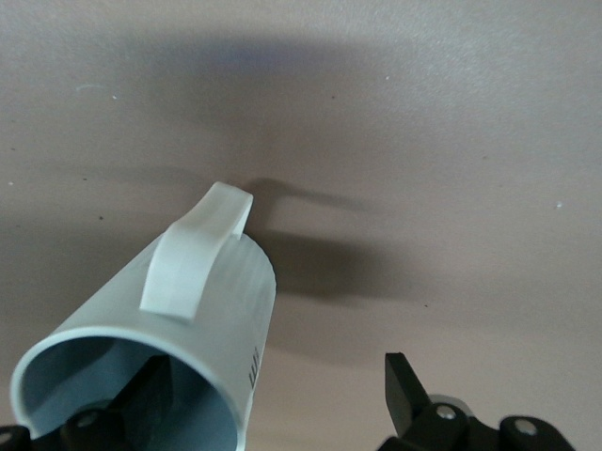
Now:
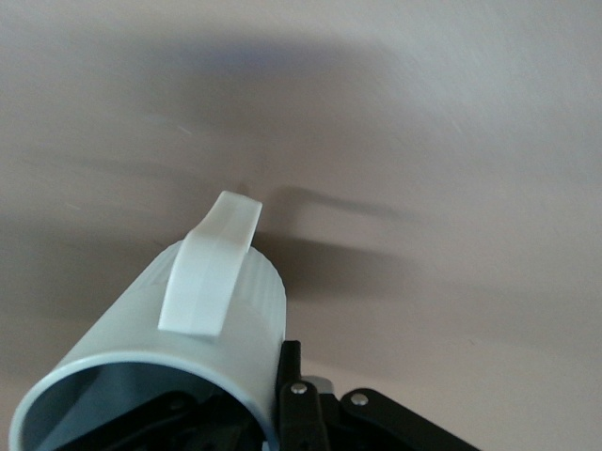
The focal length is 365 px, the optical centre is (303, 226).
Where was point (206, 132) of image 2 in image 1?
[142, 102]
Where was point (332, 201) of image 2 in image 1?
[274, 166]
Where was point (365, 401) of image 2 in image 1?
on the gripper
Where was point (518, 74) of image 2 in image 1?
[446, 24]
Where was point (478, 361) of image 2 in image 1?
[435, 326]
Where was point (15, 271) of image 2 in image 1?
out of view
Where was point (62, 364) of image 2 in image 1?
moved
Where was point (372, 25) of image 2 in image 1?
out of view
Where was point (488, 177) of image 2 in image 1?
[427, 133]
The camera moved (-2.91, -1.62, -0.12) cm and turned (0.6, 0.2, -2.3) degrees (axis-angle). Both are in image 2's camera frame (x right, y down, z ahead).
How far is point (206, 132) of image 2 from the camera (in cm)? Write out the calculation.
Same point in image 1: (142, 102)
Lens distortion: small
Without the rotation = (142, 102) rotated by (-0.6, -0.2, 2.3) degrees = (146, 100)
Disparity in x = 146 - 206 = -60 px
Pixels from centre = 146 - 303 = -157 px
Depth = (focal length · move right - pixels from centre · move ahead) / disparity = (365 · (-2.91) - (-157) · (-0.12)) / (-60) = (-1062.15 - 18.84) / (-60) = -1080.99 / (-60) = 18.0 cm
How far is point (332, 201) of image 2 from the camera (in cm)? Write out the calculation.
Same point in image 1: (274, 166)
Lens distortion: small
Without the rotation = (274, 166) rotated by (-0.6, -0.2, 2.3) degrees = (275, 169)
Disparity in x = 275 - 332 = -57 px
Pixels from centre = 275 - 303 = -28 px
Depth = (focal length · move right - pixels from centre · move ahead) / disparity = (365 · (-2.91) - (-28) · (-0.12)) / (-57) = (-1062.15 - 3.36) / (-57) = -1065.51 / (-57) = 18.7 cm
